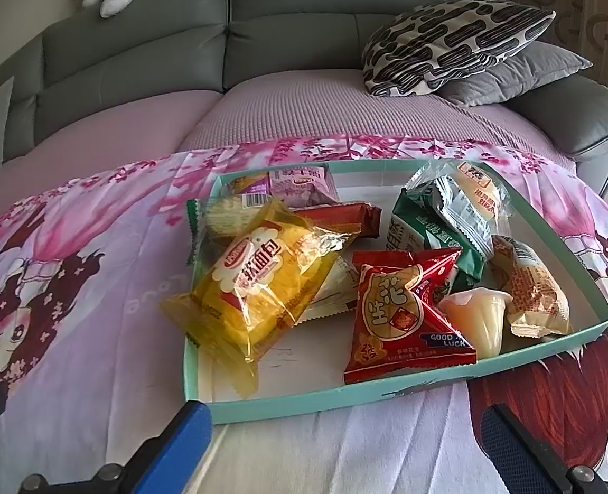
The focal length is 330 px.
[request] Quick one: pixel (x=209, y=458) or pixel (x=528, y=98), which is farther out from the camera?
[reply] pixel (x=528, y=98)
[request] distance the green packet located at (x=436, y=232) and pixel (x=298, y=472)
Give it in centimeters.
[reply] about 16.9 centimeters
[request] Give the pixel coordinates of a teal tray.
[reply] (x=285, y=404)
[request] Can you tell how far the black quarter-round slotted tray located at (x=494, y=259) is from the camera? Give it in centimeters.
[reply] not in the image
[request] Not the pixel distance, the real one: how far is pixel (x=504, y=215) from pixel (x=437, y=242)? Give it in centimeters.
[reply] about 9.7 centimeters
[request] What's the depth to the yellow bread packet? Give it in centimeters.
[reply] about 16.5 centimeters
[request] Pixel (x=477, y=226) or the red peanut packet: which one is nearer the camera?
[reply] the red peanut packet
